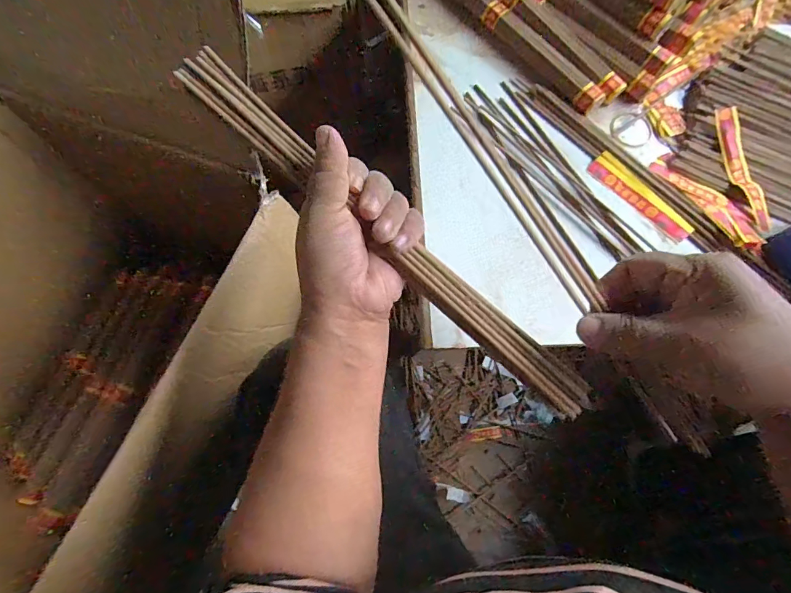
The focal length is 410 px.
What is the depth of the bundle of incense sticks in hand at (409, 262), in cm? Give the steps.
Endpoints: (185, 57), (583, 411)
Physical size ~ 32.7 cm
Apparent size = sqrt((583 - 185)**2 + (411 - 57)**2) = 533 px
Depth = focal length * physical size / apparent size = 410 * 32.7 / 533 = 25.2 cm
